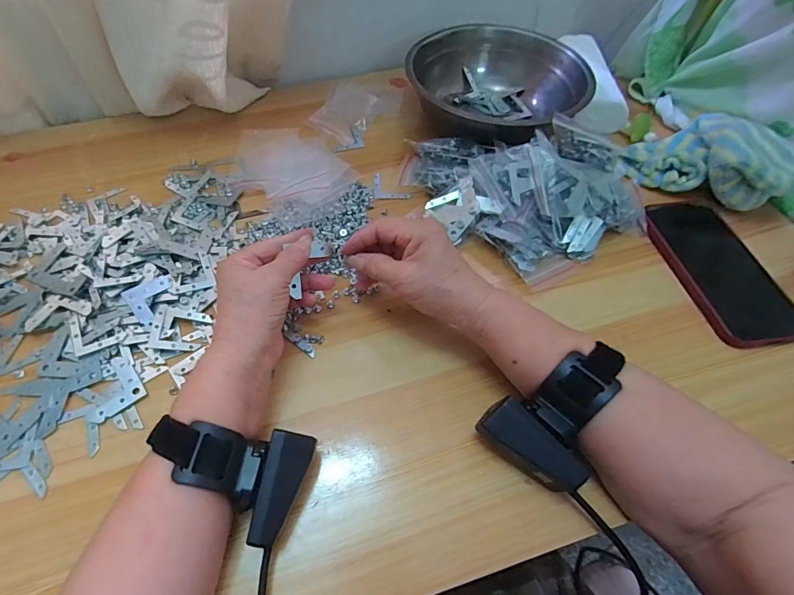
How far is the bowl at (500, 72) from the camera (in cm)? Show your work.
Edge pixels: (408, 81), (595, 81)
True size ≈ 23.6 cm
Size in the image = 595 - 408 = 187 px
Focal length ≈ 410 px
Depth = focal length × true size / size in the image = 410 × 23.6 / 187 = 51.7 cm
